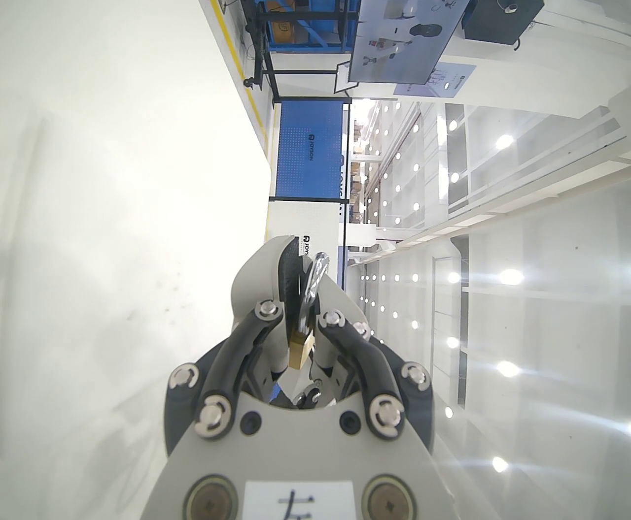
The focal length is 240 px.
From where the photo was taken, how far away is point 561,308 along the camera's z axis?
415.2 cm

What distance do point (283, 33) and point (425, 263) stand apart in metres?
7.804

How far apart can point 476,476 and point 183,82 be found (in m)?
8.508

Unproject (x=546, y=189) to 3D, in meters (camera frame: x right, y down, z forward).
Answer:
(4.888, -1.443, 4.455)

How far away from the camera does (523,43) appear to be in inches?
90.36

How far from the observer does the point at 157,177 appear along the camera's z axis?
219 mm

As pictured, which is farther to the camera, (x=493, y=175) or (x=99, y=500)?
(x=493, y=175)

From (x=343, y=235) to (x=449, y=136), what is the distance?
268.59 inches

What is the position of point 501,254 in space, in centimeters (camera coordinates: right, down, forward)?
(478.2, -14.4, 557.0)

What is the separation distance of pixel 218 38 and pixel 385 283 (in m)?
9.439

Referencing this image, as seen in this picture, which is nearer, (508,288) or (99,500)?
(99,500)

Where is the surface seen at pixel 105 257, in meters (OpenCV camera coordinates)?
(-0.153, -0.002, 0.174)

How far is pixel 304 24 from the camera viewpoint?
209.9 centimetres

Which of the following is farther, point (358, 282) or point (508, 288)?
point (358, 282)

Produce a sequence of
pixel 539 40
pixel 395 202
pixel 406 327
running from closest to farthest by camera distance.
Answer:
pixel 539 40 → pixel 406 327 → pixel 395 202

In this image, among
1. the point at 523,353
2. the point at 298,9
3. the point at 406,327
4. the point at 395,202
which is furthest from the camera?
the point at 395,202

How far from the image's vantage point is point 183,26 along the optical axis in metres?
0.221

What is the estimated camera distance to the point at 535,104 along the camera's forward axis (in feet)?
9.407

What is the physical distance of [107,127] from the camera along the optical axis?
0.160m

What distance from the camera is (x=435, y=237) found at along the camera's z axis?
7.867m

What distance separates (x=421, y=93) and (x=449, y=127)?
220.32 inches

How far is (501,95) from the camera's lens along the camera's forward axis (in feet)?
9.318

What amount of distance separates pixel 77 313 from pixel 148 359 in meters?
0.100
